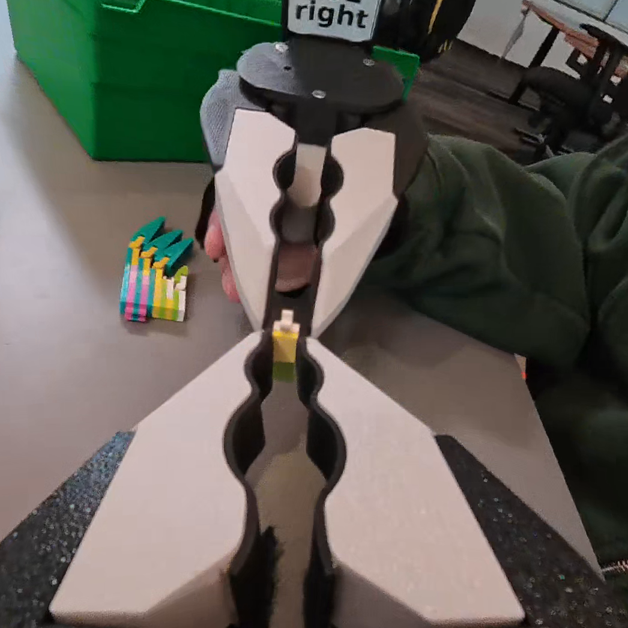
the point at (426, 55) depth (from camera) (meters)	3.289
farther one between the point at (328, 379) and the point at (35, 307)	point at (35, 307)
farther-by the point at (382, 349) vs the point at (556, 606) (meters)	0.239
